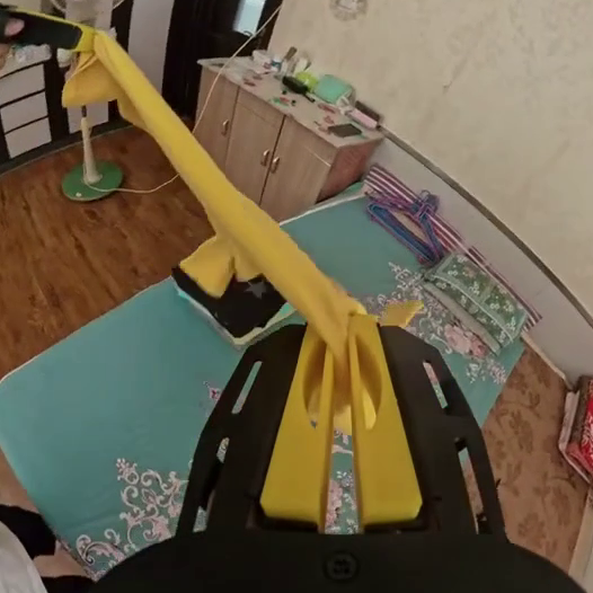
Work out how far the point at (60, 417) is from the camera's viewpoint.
70.8 cm
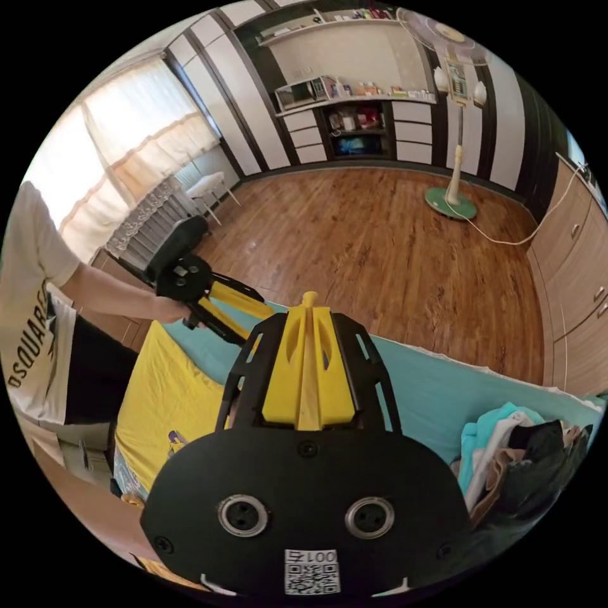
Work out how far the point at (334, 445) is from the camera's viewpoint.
4.5 cm
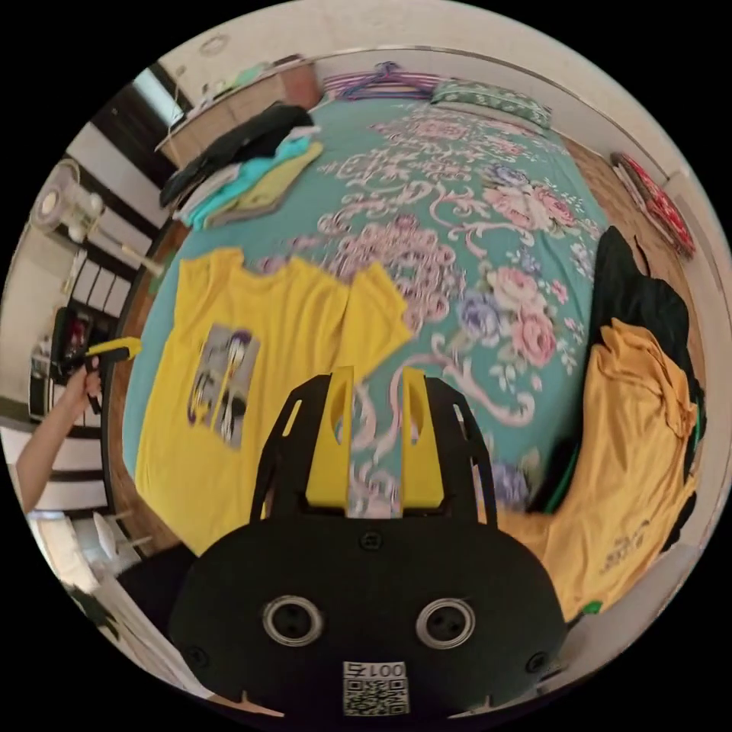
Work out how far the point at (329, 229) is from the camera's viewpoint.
34.6 cm
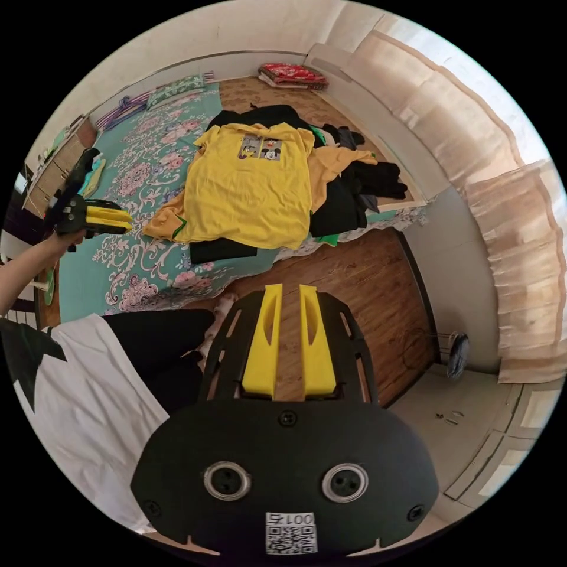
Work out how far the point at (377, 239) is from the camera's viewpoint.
145.9 cm
